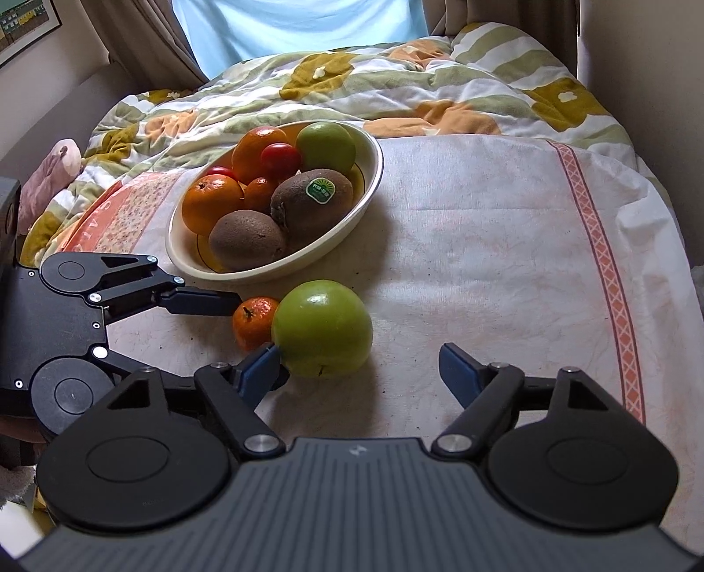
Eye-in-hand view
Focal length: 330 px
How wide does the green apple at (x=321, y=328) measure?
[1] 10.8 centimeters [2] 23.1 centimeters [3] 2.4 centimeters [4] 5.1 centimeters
4
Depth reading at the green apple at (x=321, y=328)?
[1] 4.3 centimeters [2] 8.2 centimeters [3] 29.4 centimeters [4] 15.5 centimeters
4
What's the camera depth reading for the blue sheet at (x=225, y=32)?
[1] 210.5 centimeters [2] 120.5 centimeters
2
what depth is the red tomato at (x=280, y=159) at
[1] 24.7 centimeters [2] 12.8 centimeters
1
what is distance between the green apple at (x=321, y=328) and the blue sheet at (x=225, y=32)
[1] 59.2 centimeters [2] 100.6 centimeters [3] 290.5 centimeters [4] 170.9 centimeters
4
